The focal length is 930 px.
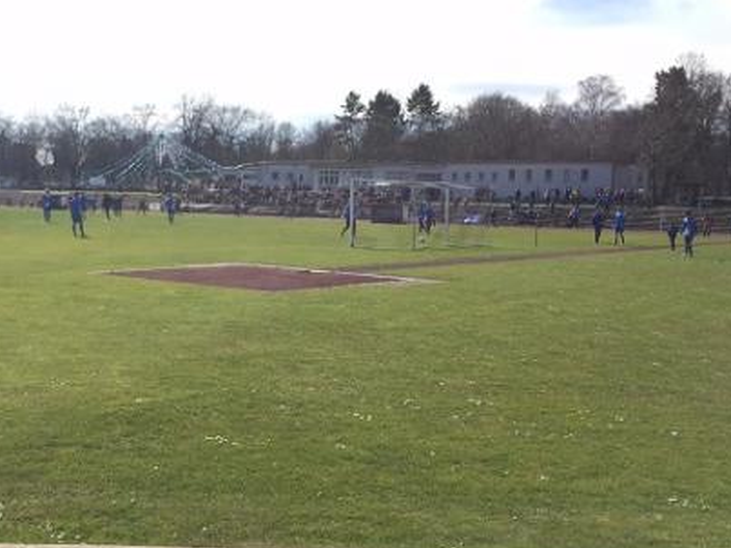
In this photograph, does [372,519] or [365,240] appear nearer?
[372,519]

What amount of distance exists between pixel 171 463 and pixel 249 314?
296 inches

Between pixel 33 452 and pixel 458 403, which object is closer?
pixel 33 452

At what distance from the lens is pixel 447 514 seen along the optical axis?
18.7ft

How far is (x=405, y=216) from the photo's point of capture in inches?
2221

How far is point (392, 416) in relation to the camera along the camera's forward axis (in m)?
7.97

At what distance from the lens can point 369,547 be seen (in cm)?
512

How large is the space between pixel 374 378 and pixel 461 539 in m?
4.27

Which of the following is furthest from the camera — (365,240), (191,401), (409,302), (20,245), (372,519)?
(365,240)

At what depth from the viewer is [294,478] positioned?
618cm

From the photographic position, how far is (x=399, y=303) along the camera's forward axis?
15.9m

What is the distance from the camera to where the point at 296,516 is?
5506mm

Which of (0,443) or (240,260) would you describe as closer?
(0,443)

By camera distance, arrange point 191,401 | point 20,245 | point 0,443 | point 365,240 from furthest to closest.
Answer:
point 365,240 > point 20,245 > point 191,401 > point 0,443

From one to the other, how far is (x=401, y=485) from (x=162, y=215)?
63798mm

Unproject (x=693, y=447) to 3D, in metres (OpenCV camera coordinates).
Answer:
(2.52, 1.33, 7.45)

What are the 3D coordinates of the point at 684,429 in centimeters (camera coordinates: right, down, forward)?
(264, 128, 801)

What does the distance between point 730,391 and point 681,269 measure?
58.4 feet

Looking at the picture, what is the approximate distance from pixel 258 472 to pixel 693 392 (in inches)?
200

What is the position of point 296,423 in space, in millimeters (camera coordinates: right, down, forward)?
(-559, 1208, 7566)

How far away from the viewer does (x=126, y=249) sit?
28.8 meters

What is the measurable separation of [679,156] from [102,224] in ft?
156

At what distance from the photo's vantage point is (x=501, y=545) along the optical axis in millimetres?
5247
